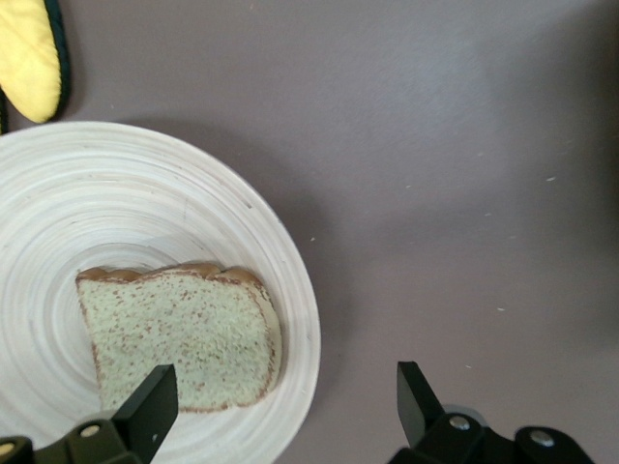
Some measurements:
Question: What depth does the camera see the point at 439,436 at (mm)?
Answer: ~98 millimeters

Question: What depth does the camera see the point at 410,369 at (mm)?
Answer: ~138 millimeters

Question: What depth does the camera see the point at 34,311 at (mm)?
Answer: ~289 millimeters

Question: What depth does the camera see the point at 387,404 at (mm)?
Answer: ~320 millimeters

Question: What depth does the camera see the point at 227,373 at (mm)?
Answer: ~271 millimeters

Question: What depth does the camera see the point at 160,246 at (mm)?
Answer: ~276 millimeters

